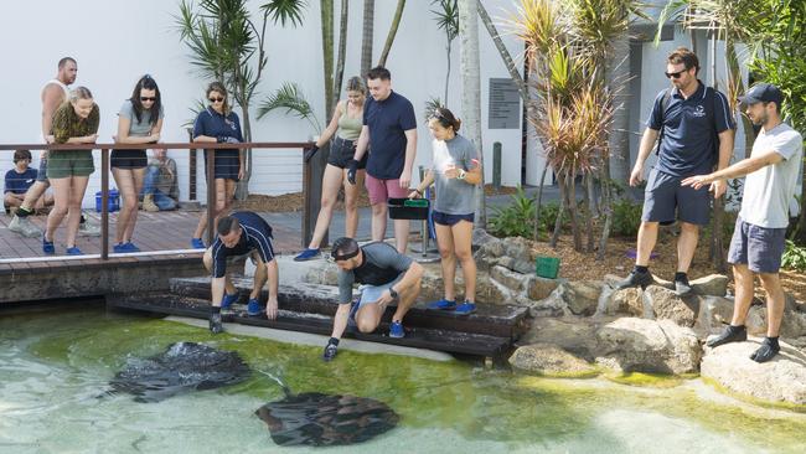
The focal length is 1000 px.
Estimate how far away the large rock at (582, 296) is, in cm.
775.4
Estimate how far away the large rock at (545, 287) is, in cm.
792.2
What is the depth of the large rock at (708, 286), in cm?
746.5
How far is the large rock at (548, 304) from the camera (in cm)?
784.8
